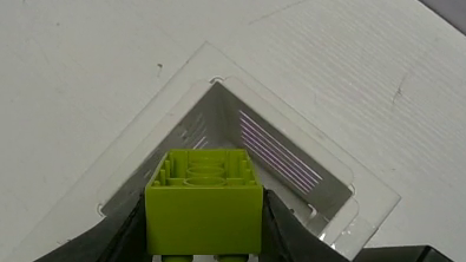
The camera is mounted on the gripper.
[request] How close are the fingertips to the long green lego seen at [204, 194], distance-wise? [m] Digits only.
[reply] 0.021
